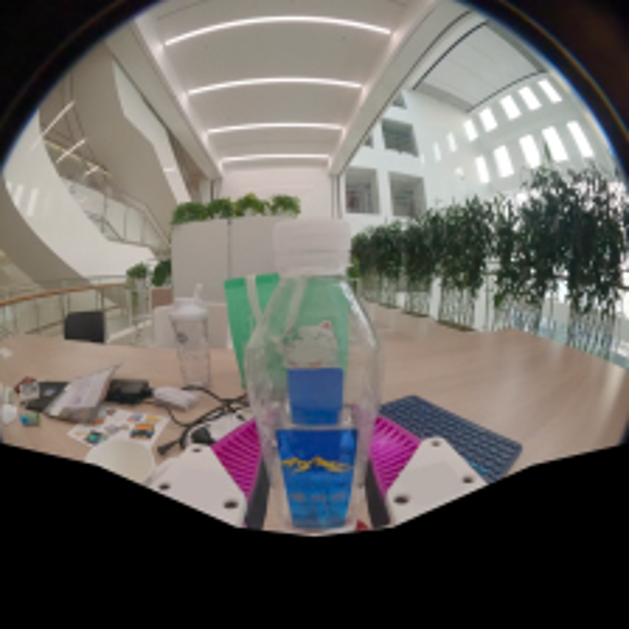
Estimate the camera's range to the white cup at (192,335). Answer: 49.4 cm.
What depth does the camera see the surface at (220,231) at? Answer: 267.7 cm.
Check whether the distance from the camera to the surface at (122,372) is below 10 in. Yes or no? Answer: No.
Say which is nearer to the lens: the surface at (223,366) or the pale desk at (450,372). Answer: The pale desk at (450,372).
